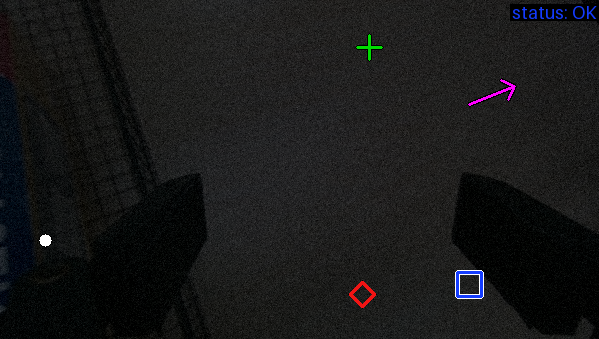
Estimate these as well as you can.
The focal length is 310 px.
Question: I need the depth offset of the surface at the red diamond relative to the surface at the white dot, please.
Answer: about 11.0 centimetres

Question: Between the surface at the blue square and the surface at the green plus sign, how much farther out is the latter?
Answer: about 4.4 centimetres

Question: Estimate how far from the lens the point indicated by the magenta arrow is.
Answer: about 34.3 centimetres

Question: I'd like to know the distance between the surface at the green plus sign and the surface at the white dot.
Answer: about 29.8 centimetres

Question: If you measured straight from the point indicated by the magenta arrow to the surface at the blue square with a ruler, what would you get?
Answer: about 22.8 centimetres

